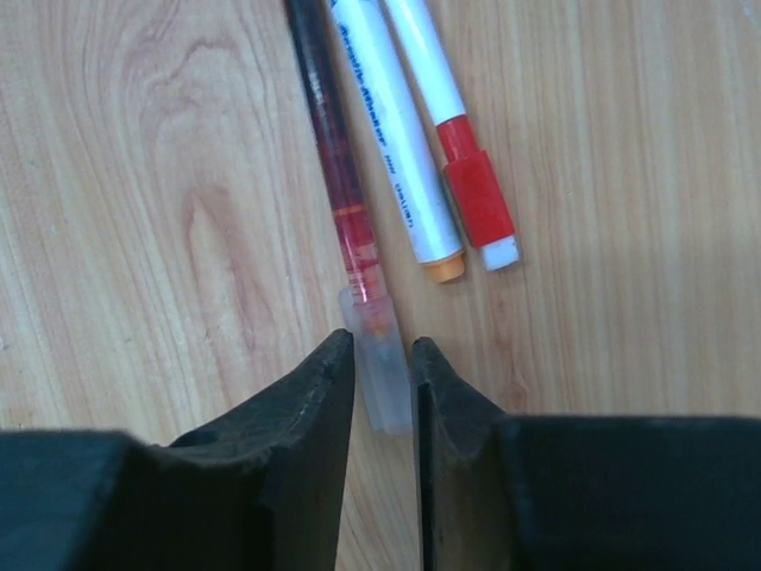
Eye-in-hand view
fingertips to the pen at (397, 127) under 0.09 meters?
yep
